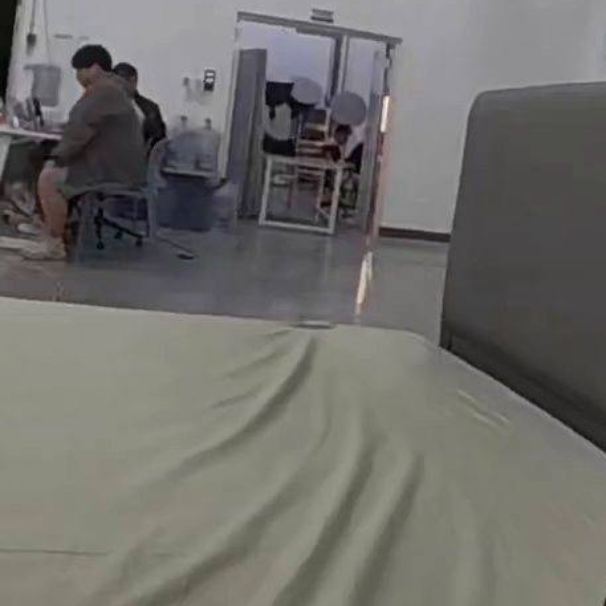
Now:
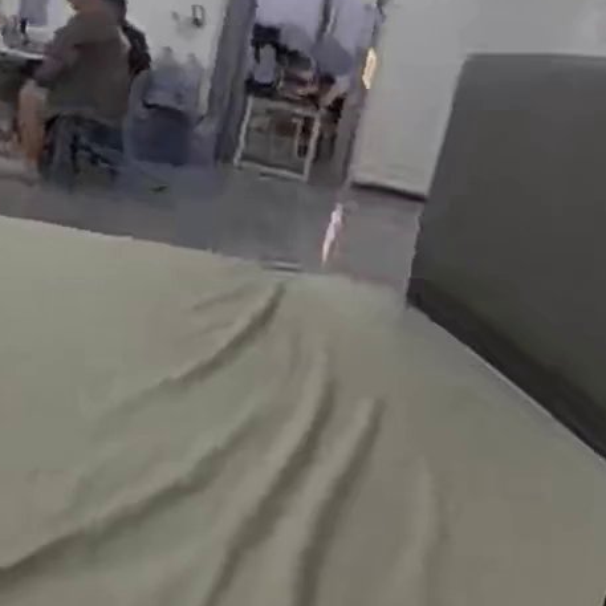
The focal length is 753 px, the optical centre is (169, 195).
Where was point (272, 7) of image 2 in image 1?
[282, 64]
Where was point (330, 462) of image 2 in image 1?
[372, 518]
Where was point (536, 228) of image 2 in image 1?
[560, 260]
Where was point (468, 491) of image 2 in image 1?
[514, 533]
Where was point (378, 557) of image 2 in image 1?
out of view
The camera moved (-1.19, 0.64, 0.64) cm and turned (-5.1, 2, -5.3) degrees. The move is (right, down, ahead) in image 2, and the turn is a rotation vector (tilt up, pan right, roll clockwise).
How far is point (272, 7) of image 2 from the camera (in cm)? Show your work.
Same point in image 1: (282, 64)
Lens distortion: small
With the camera's turn undone = (282, 64) rotated by (5.1, -2, 5.3) degrees = (272, 5)
Shift in y = 5 - 7 = -2 px, too small to triangulate
Estimated depth ≈ 734.9 cm
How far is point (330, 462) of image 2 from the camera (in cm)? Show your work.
Same point in image 1: (372, 518)
Lens distortion: too large to triangulate
Estimated depth ≈ 70.2 cm
